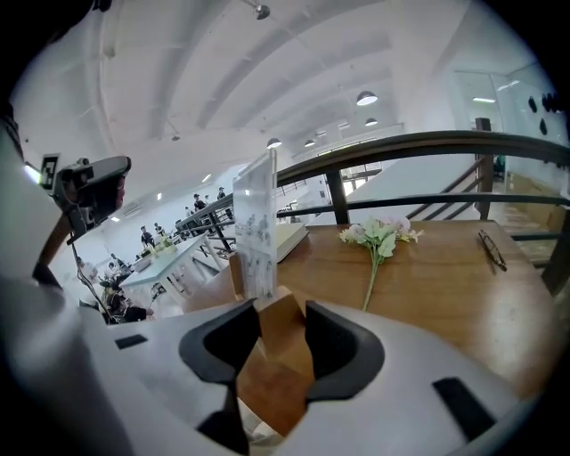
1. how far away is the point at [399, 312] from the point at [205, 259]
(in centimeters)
303.4 cm
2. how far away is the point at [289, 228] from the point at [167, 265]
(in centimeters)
103.8 cm
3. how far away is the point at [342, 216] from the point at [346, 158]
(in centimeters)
24.8 cm
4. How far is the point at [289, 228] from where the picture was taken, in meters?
0.562 m
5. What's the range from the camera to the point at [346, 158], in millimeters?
441 mm
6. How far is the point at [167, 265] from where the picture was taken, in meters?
0.860 m
